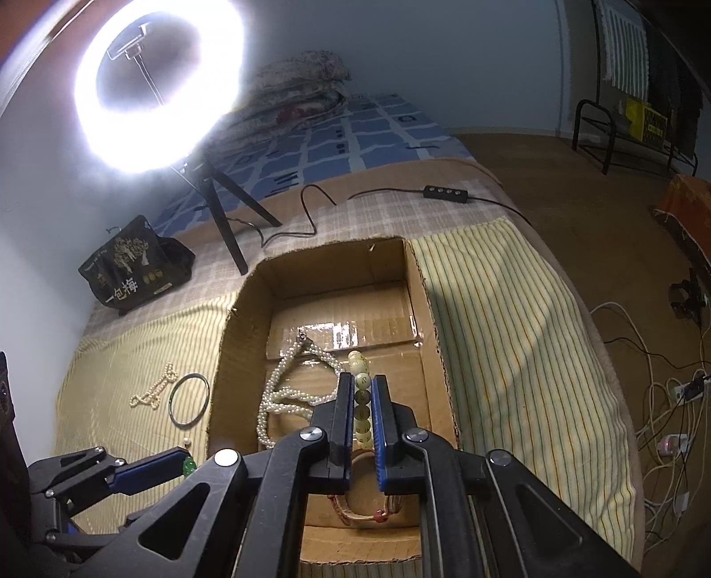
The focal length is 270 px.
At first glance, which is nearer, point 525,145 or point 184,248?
point 184,248

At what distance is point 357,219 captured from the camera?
0.397m

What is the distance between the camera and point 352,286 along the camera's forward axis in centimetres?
30.4

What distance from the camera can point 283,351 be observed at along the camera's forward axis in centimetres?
27.4

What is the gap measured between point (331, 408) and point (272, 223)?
1.368ft

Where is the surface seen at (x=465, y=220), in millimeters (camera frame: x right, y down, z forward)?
(149, -123, 345)

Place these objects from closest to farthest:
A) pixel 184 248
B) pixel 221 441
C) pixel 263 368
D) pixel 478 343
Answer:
pixel 221 441 < pixel 478 343 < pixel 263 368 < pixel 184 248

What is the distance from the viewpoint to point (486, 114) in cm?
123.5

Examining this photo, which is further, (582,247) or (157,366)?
(582,247)

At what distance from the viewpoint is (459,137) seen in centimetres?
132.9

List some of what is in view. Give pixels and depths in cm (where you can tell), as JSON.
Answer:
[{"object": "black bag", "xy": [133, 271], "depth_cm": 37.1}, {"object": "cream bead bracelet", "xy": [361, 400]}, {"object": "dark bangle", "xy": [190, 400]}, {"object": "clear bangle", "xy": [365, 511]}, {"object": "thin pearl strand", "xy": [153, 391]}, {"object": "open cardboard box", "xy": [427, 311], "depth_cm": 20.8}]

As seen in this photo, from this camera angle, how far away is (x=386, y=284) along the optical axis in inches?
11.71

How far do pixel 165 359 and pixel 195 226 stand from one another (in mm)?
393

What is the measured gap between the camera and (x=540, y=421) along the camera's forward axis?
0.183 meters

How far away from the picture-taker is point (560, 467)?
153 millimetres

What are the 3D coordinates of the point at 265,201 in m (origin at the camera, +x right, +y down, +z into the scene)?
(-0.192, -0.224, 0.514)

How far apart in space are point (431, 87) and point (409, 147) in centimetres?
106.4

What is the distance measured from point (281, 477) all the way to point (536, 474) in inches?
8.46
